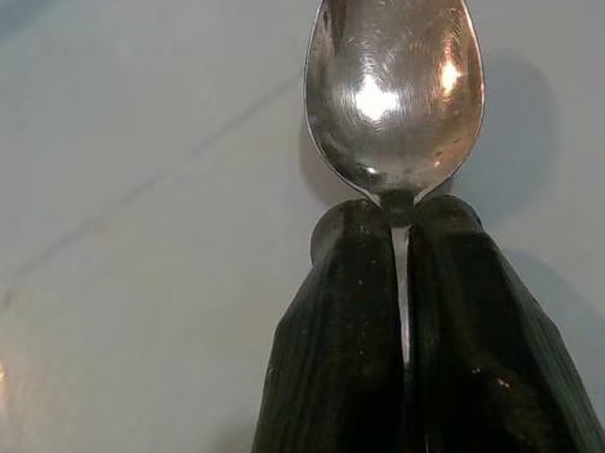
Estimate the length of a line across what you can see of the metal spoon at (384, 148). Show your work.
Real size ≈ 3.4 cm
Edge pixels: (317, 145), (468, 152)
Size in the image = sqrt((468 - 317)^2 + (152 - 145)^2) = 151 px
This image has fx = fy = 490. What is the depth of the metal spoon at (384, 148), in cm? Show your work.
Distance from the camera = focal length * real size / size in the image = 490 * 3.4 / 151 = 11.0 cm
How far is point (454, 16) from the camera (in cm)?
11.0
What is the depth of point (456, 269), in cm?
7.3
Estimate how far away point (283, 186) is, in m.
0.127
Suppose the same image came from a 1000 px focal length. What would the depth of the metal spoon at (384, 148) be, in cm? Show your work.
Distance from the camera = focal length * real size / size in the image = 1000 * 3.4 / 151 = 22.5 cm
